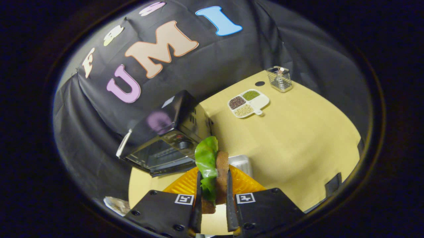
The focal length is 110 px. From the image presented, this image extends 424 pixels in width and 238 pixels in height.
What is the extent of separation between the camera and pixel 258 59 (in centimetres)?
52.3

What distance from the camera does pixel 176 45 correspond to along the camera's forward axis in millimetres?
419

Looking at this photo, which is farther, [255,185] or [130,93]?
[130,93]

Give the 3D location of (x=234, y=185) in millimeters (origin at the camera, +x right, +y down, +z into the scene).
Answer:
(19, 68, 86)

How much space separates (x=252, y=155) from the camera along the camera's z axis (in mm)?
276

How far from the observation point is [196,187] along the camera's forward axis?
0.083 metres

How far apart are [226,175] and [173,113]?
19.8cm

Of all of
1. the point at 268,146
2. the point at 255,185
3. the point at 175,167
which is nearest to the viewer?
the point at 255,185

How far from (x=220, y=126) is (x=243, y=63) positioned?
46.7 centimetres

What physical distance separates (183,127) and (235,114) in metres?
0.242

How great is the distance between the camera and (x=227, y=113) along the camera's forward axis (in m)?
0.447

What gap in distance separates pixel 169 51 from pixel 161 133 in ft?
1.823

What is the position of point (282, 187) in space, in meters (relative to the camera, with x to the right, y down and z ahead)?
(0.163, 0.177, 0.175)

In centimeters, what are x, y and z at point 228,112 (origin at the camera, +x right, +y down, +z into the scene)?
(5.9, -5.4, 45.0)

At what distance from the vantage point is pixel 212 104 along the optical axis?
1.793ft

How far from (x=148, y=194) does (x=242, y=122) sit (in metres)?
0.361

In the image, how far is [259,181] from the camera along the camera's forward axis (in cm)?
21.9

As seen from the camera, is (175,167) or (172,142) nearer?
(172,142)

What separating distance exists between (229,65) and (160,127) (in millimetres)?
554

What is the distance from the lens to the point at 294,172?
7.28 inches

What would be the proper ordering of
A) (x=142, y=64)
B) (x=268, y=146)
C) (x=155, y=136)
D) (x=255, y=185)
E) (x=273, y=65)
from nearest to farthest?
(x=255, y=185) < (x=155, y=136) < (x=268, y=146) < (x=142, y=64) < (x=273, y=65)

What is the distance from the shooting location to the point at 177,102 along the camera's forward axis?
0.293 meters

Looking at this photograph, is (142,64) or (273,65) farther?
(273,65)
